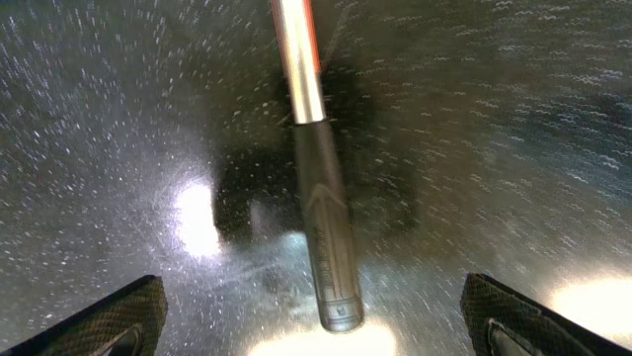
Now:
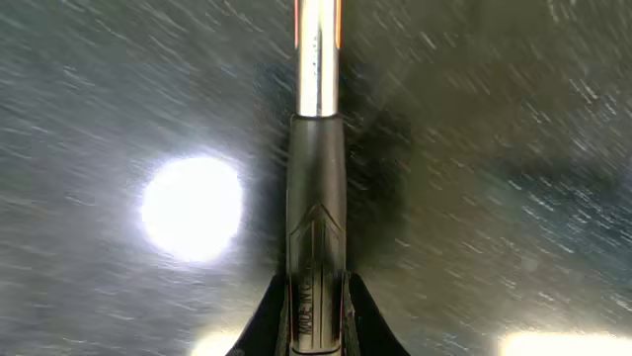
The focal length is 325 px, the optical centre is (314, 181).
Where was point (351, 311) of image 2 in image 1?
on the gripper
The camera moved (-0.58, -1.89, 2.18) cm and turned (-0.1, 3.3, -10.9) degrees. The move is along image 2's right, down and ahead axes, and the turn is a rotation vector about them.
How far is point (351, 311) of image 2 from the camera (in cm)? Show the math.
Same point in image 1: it moves with the camera, so can't triangulate
Depth ≈ 7.5 cm
